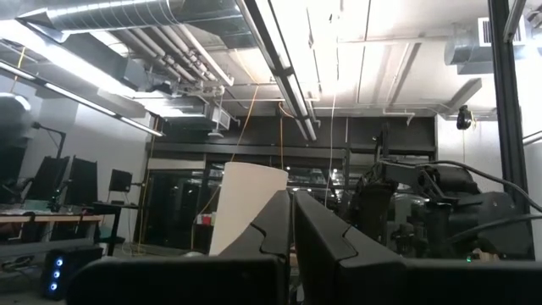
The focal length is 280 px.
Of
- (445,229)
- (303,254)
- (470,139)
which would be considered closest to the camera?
(303,254)

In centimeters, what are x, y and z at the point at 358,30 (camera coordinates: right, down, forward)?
(84.4, -122.9, 268.7)

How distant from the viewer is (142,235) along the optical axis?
4799mm

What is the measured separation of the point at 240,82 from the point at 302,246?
4162 mm

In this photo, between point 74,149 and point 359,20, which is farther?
point 74,149

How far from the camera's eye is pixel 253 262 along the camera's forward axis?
0.117 feet

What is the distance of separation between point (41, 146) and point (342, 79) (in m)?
4.160

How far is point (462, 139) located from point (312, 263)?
4758 mm

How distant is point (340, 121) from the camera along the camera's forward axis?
4.713 metres

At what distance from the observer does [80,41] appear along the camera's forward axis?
10.224 feet

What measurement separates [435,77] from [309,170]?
89.41 inches

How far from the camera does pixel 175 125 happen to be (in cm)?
513.3

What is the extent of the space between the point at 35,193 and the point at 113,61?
1.751 meters

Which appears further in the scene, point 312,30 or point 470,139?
point 470,139

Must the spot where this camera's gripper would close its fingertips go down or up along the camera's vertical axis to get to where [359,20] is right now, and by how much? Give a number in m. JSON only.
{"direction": "up", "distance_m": 1.277}

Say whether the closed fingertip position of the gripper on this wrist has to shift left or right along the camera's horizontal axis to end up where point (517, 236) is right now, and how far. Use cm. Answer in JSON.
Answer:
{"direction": "right", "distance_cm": 28.7}

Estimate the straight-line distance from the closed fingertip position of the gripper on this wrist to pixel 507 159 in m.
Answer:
0.758

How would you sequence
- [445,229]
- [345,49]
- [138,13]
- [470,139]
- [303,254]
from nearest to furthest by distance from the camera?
[303,254], [445,229], [138,13], [345,49], [470,139]

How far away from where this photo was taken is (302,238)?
0.084 metres

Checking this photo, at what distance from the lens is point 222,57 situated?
3478mm

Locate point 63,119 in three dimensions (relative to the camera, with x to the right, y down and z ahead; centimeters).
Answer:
(-299.0, -49.9, 387.9)

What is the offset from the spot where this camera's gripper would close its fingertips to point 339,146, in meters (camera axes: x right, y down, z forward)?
(1.109, -0.151, 4.534)

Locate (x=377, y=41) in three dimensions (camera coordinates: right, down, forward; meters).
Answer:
(1.066, -1.154, 2.788)

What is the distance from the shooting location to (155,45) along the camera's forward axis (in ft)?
10.691

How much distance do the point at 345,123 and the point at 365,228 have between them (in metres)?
4.203

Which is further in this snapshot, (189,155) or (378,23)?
(189,155)

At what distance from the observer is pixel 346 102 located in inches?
167.26
